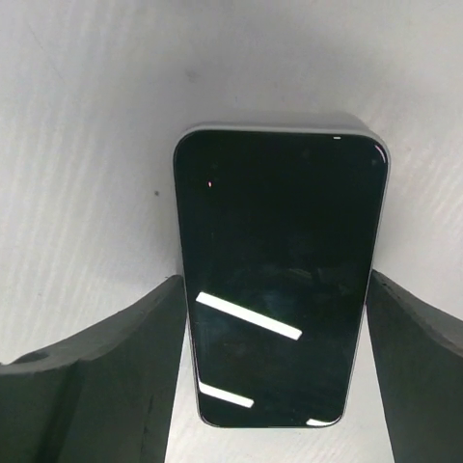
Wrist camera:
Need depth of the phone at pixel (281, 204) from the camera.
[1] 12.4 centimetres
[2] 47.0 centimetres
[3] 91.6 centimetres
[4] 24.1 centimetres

[1]

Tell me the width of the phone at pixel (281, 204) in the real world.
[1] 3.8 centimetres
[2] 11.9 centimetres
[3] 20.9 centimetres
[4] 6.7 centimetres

[4]

